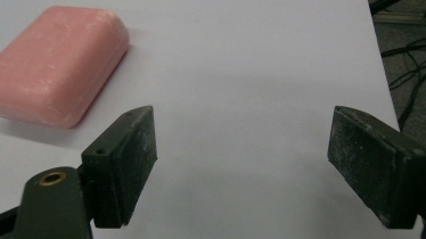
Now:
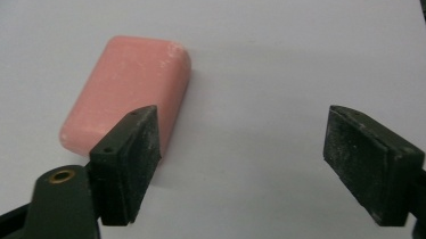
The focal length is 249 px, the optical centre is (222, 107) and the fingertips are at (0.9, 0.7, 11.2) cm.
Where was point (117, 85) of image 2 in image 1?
[40, 43]
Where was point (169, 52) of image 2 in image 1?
[97, 17]
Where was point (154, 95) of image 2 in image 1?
[73, 51]
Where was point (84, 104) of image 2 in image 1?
[3, 59]
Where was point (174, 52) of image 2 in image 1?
[103, 17]
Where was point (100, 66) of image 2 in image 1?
[29, 28]
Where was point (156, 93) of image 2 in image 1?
[77, 50]
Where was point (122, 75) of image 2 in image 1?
[46, 35]
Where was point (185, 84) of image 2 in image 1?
[120, 55]
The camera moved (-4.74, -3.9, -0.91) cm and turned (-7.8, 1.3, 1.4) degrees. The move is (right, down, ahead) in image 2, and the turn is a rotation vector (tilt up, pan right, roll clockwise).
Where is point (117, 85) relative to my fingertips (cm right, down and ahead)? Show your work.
Match in image 1: (40, 43)
Lens distortion: small
Without the rotation = (40, 43) rotated by (7.8, -1.3, -1.4) degrees = (21, 9)
Disparity in x = 21 - 117 = -96 px
Pixels from centre = 21 - 222 = -201 px
Depth = (focal length * move right - pixels from centre * move ahead) / disparity = (249 * (-4.74) - (-201) * (-0.91)) / (-96) = (-1180.26 - 182.91) / (-96) = -1363.17 / (-96) = 14.2 cm
Right of the camera = (x - centre x) * depth / focal length = (117 - 222) * 14.2 / 249 = -6.0 cm
Down from the camera = (y - centre y) * depth / focal length = (85 - 107) * 14.2 / 249 = -1.3 cm
From the fingertips = (right, down, depth) - fingertips = (-6.0, -1.3, 14.2) - (0.9, 0.7, 11.2) = (-6.9, -2.0, 3.0) cm
Is that point where the fingertips would close? no
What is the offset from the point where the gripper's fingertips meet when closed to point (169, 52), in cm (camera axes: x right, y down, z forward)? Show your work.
Match in image 1: (97, 17)
Lens distortion: small
Without the rotation = (97, 17) rotated by (7.8, -1.3, -1.4) degrees = (79, -22)
Disparity in x = 79 - 169 = -90 px
Pixels from centre = 79 - 222 = -143 px
Depth = (focal length * move right - pixels from centre * move ahead) / disparity = (249 * (-4.74) - (-143) * (-0.91)) / (-90) = (-1180.26 - 130.13) / (-90) = -1310.39 / (-90) = 14.6 cm
Right of the camera = (x - centre x) * depth / focal length = (169 - 222) * 14.6 / 249 = -3.1 cm
Down from the camera = (y - centre y) * depth / focal length = (52 - 107) * 14.6 / 249 = -3.2 cm
From the fingertips = (right, down, depth) - fingertips = (-3.1, -3.2, 14.6) - (0.9, 0.7, 11.2) = (-4.0, -3.9, 3.4) cm
Is that point where the fingertips would close? no
